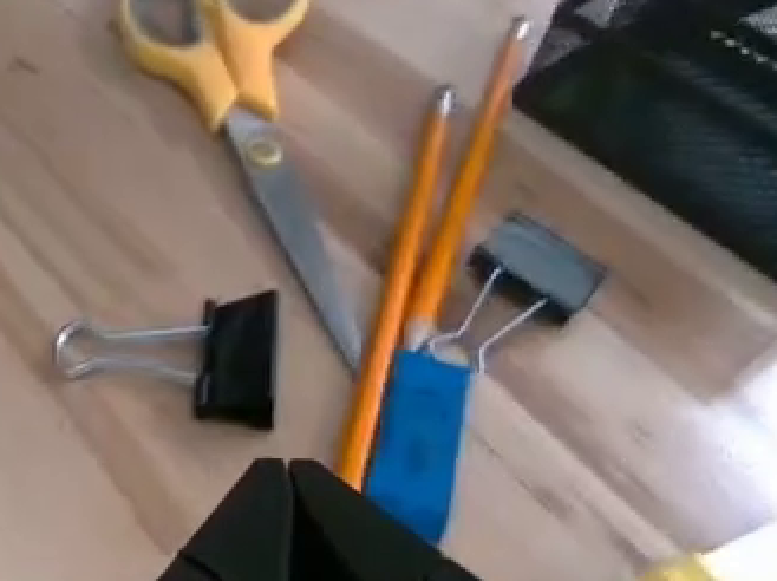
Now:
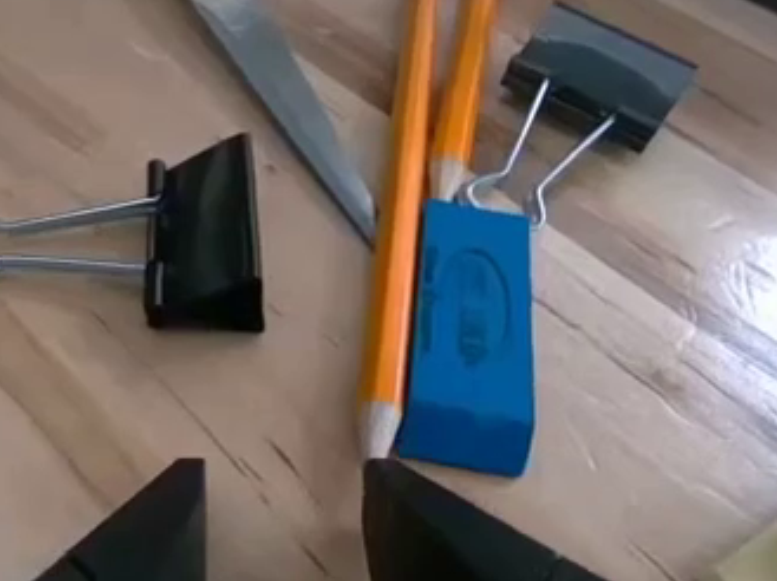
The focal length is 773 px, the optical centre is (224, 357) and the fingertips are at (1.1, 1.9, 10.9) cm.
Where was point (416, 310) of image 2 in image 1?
[380, 426]
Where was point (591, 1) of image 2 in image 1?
[546, 199]
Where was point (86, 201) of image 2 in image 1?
[159, 322]
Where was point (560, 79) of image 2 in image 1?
[510, 267]
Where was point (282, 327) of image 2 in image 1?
[285, 429]
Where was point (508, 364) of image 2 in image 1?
[438, 474]
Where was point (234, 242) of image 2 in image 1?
[260, 367]
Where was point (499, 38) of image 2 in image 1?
[471, 228]
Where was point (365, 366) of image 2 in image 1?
[337, 464]
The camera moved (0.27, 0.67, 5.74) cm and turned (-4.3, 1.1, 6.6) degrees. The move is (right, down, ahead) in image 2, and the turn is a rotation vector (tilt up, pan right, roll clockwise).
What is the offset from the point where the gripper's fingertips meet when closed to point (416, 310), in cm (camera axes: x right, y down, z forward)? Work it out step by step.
Match in image 1: (380, 426)
Lens distortion: small
With the camera's turn undone = (380, 426) rotated by (4.3, -1.1, -6.6) degrees = (368, 350)
Parallax in x = 368 - 416 = -48 px
Pixels from centre = 368 - 224 = 144 px
Depth = (focal length · move right - pixels from centre · move ahead) / parallax = (773 · 0.27 - 144 · 5.74) / (-48) = (208.71 - 826.56) / (-48) = -617.85 / (-48) = 12.9 cm
Right of the camera = (x - centre x) · depth / focal length = (416 - 224) · 12.9 / 773 = 3.2 cm
Down from the camera = (y - centre y) · depth / focal length = (310 - 357) · 12.9 / 773 = -0.8 cm
Offset = (right, down, depth) - fingertips = (3.2, -0.8, 12.9) - (1.1, 1.9, 10.9) = (2.1, -2.7, 2.0) cm
Would closing now pinch that exact spot? no
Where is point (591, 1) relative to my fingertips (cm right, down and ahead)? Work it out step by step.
Match in image 1: (546, 199)
Lens distortion: small
With the camera's turn undone = (546, 199) rotated by (4.3, -1.1, -6.6) degrees = (511, 103)
Parallax in y = 103 - 1 = 102 px
Pixels from centre = 103 - 357 = -254 px
Depth = (focal length · move down - pixels from centre · move ahead) / parallax = (773 · 0.67 - (-254) · 5.74) / 102 = (517.91 - (-1457.96)) / 102 = 1975.87 / 102 = 19.4 cm
Right of the camera = (x - centre x) · depth / focal length = (591 - 224) · 19.4 / 773 = 9.2 cm
Down from the camera = (y - centre y) · depth / focal length = (1 - 357) · 19.4 / 773 = -8.9 cm
Offset = (right, down, depth) - fingertips = (9.2, -8.9, 19.4) - (1.1, 1.9, 10.9) = (8.1, -10.8, 8.5) cm
Would closing now pinch that exact spot? no
